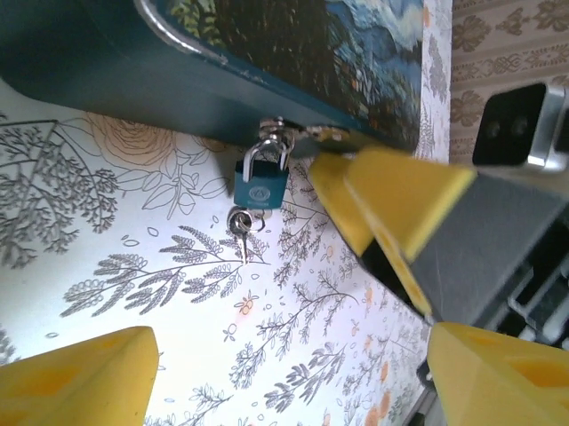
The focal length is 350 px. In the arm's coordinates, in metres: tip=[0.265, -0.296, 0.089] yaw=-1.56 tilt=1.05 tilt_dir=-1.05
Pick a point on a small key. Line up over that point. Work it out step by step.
Small key: at (240, 224)
Spot straight below the gripper: (134, 301)
Error right in the image ~ 0.060 m
Error up in the image ~ 0.028 m
Image right, in the arm's axes = (cos(yaw), sin(yaw)) = (cos(-1.56), sin(-1.56)) = (0.011, -1.000)
Image up, in the arm's axes = (-sin(yaw), cos(yaw)) = (1.000, 0.011)
Move = error right * image right + error up * image up = 0.060 * (0.011, -1.000) + 0.028 * (1.000, 0.011) = (0.029, -0.060) m
New position = tip + move = (0.265, -0.296) + (0.029, -0.060) = (0.294, -0.356) m
Length of the move = sqrt(0.029**2 + (-0.060)**2) = 0.067 m
Lined up before the move (within 0.02 m)? 0.067 >= 0.02, so no
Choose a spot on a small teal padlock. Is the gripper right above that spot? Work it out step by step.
Small teal padlock: at (260, 182)
Spot straight below the gripper: (134, 301)
Error right in the image ~ 0.047 m
Error up in the image ~ 0.049 m
Image right, in the arm's axes = (cos(yaw), sin(yaw)) = (cos(-1.56), sin(-1.56)) = (0.011, -1.000)
Image up, in the arm's axes = (-sin(yaw), cos(yaw)) = (1.000, 0.011)
Move = error right * image right + error up * image up = 0.047 * (0.011, -1.000) + 0.049 * (1.000, 0.011) = (0.050, -0.046) m
New position = tip + move = (0.265, -0.296) + (0.050, -0.046) = (0.315, -0.342) m
Length of the move = sqrt(0.050**2 + (-0.046)**2) = 0.068 m
Lined up (within 0.02 m)? 0.068 >= 0.02, so no
